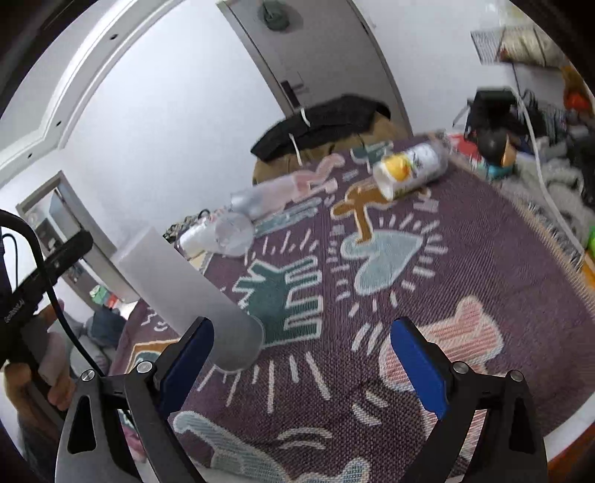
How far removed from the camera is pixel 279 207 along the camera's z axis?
1.735 feet

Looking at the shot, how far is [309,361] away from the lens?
21.6cm

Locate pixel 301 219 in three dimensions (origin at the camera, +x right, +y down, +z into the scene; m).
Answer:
(0.000, -0.071, 0.441)

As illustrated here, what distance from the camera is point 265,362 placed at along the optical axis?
237 millimetres

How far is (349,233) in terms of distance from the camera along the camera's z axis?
0.341 meters

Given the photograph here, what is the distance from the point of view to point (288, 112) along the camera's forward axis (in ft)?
4.855

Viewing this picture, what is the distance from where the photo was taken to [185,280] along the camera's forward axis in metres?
0.195

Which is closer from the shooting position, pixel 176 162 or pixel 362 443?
pixel 362 443

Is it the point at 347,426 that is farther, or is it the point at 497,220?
the point at 497,220

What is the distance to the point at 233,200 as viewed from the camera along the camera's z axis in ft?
1.602

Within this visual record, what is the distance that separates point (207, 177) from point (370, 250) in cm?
193.4

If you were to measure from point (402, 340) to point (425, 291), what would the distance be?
0.134 meters

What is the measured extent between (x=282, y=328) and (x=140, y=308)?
1.357 feet

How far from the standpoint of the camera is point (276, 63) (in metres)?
1.219

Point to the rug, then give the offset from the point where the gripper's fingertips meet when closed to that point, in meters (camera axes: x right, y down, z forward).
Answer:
(483, 260), offset (0.196, -0.032, 0.062)

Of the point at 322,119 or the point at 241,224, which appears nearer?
the point at 241,224

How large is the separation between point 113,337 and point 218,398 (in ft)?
5.120

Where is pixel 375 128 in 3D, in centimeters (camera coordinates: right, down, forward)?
(21.3, -36.7, 56.2)
